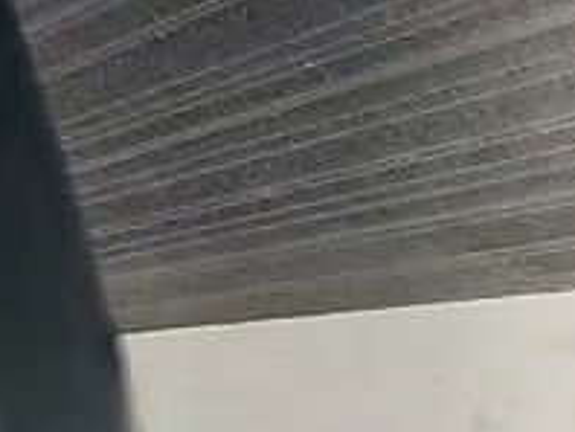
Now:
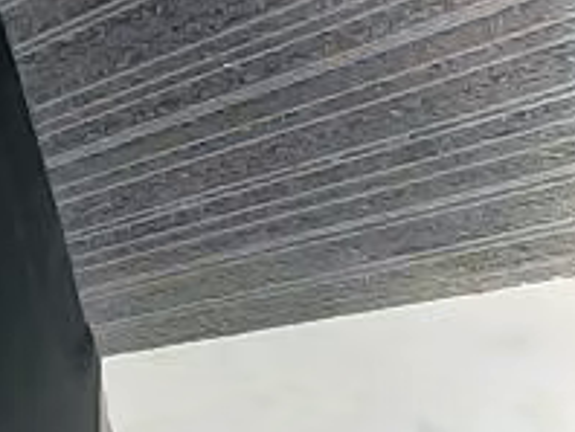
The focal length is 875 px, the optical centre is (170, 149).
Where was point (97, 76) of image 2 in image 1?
[187, 71]
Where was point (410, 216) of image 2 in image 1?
[485, 214]
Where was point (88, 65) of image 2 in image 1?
[179, 60]
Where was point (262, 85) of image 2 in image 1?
[341, 84]
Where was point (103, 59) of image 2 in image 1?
[192, 55]
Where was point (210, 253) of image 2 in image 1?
[291, 238]
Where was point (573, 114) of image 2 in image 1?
out of view
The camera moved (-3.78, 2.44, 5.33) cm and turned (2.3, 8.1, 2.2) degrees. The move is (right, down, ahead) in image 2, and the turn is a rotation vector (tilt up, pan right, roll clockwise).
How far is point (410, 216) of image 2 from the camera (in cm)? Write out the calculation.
In image 1: (485, 214)
Lens distortion: small
Corrected for the turn = (485, 214) rotated by (-2.3, -8.1, -2.2) degrees = (355, 237)
Parallax in x = 355 - 410 = -55 px
Pixels from centre = 355 - 170 = 185 px
Depth = (focal length * move right - pixels from centre * move ahead) / parallax = (875 * (-3.78) - 185 * 5.33) / (-55) = (-3307.5 - 986.05) / (-55) = -4293.55 / (-55) = 78.1 cm
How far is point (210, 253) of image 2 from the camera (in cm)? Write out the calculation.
In image 1: (291, 238)
Lens distortion: small
Corrected for the turn = (291, 238) rotated by (-2.3, -8.1, -2.2) degrees = (171, 270)
Parallax in x = 171 - 210 = -39 px
Pixels from centre = 171 - 170 = 1 px
Depth = (focal length * move right - pixels from centre * move ahead) / parallax = (875 * (-3.78) - 1 * 5.33) / (-39) = (-3307.5 - 5.33) / (-39) = -3312.83 / (-39) = 84.9 cm
